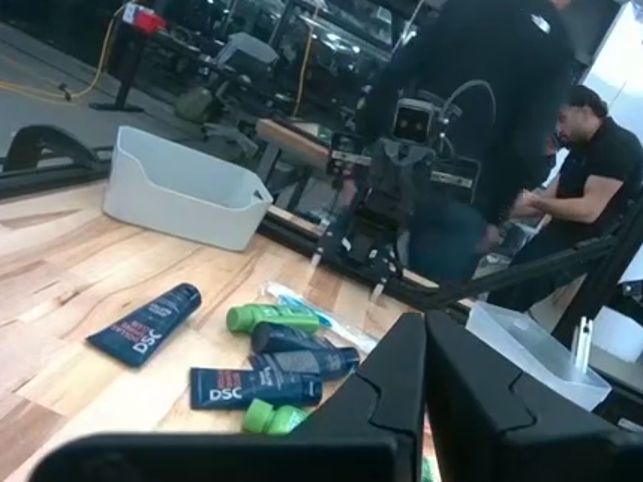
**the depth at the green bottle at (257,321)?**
~0.5 metres

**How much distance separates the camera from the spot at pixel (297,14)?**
~4.5 metres

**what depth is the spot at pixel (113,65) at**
~4.8 metres

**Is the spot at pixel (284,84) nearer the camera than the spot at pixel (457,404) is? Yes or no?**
no

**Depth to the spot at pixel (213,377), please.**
~0.4 metres

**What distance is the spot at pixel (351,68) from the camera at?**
~4.5 metres

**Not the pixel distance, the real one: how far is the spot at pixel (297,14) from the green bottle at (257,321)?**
~4.5 metres

